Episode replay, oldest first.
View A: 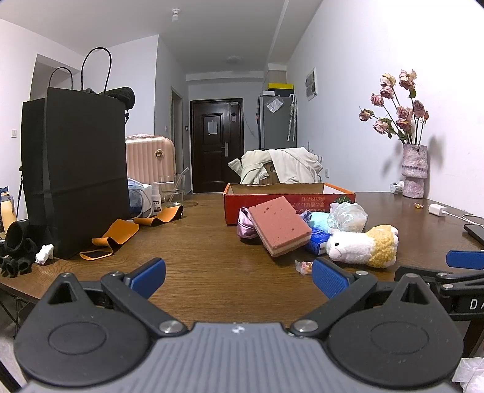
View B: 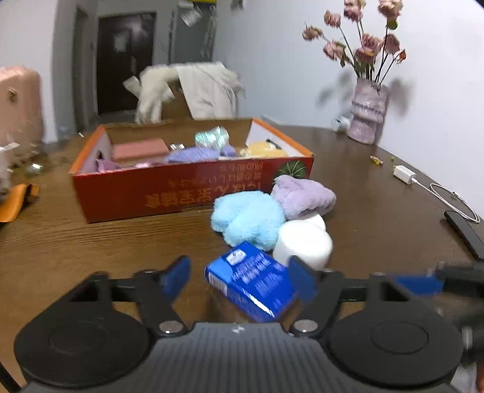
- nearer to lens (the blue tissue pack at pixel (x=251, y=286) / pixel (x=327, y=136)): The blue tissue pack at pixel (x=251, y=286)
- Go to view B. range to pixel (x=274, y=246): 9 inches
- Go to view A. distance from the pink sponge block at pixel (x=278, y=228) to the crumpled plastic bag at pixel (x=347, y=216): 5 inches
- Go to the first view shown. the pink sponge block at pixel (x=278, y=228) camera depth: 14 inches
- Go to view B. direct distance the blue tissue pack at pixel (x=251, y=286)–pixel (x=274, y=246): 3 inches
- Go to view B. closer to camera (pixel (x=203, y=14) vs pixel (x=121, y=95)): Pixel (x=203, y=14)
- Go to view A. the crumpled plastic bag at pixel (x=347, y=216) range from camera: 14 inches
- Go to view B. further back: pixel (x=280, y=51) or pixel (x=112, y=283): Pixel (x=280, y=51)
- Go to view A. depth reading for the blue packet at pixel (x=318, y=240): 15 inches
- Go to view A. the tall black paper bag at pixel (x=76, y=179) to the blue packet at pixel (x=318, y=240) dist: 18 inches
